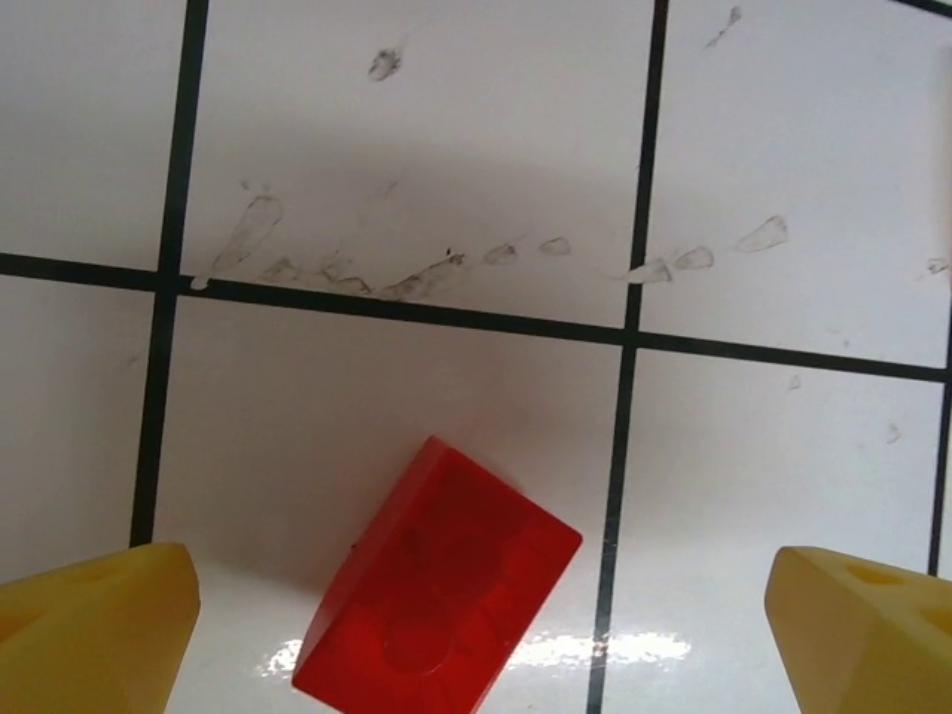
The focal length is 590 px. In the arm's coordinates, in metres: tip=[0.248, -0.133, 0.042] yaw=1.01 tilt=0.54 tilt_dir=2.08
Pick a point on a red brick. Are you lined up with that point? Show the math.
Red brick: at (439, 595)
Going straight down, the gripper lands at: (461, 550)
Gap right in the picture ~ -0.005 m
Gap up in the picture ~ -0.008 m
Picture right, in the arm's axes = (cos(yaw), sin(yaw)) = (cos(1.01), sin(1.01)) = (0.532, 0.847)
Picture up, in the arm's axes = (-sin(yaw), cos(yaw)) = (-0.847, 0.532)
Move = gap right * picture right + gap up * picture up = -0.005 * (0.532, 0.847) + (-0.008) * (-0.847, 0.532) = (0.004, -0.008) m
New position = tip + move = (0.248, -0.133) + (0.004, -0.008) = (0.252, -0.141) m
Distance to move = sqrt(0.004**2 + (-0.008)**2) = 0.009 m
Lined up (within 0.02 m)? 0.009 < 0.02, so yes
